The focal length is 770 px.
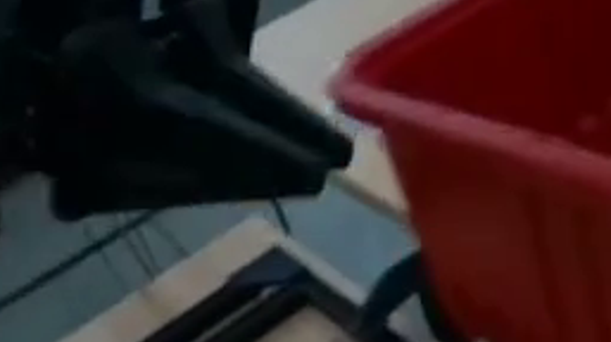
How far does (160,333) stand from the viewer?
701 mm

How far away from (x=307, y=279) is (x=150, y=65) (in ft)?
1.487

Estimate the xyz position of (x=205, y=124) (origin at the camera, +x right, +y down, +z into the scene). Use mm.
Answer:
(-29, -13, 238)

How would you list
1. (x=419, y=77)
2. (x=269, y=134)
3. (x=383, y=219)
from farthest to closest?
(x=383, y=219) > (x=419, y=77) > (x=269, y=134)

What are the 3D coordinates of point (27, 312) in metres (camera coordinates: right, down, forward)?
(-0.879, 0.456, 2.509)

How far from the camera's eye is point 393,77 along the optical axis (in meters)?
0.457

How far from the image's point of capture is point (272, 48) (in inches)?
50.17

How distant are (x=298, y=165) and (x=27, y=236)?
2.958 metres

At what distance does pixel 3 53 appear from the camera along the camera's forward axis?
227 mm

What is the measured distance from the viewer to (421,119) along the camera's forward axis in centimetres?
37.3

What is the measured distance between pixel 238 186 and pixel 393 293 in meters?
0.379

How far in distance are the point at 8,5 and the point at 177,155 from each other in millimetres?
69

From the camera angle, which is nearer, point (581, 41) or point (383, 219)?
point (581, 41)

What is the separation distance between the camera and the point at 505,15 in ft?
1.606

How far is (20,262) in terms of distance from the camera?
2.841 m

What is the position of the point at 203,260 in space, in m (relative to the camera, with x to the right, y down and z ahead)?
(-0.103, 0.093, 0.803)

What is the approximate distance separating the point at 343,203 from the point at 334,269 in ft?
0.404

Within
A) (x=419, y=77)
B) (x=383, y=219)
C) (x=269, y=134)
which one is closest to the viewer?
(x=269, y=134)

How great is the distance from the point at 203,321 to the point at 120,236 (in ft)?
6.900

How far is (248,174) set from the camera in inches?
9.47

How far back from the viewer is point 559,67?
0.523m

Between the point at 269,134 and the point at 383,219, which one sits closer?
the point at 269,134

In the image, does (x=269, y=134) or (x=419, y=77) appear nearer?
(x=269, y=134)
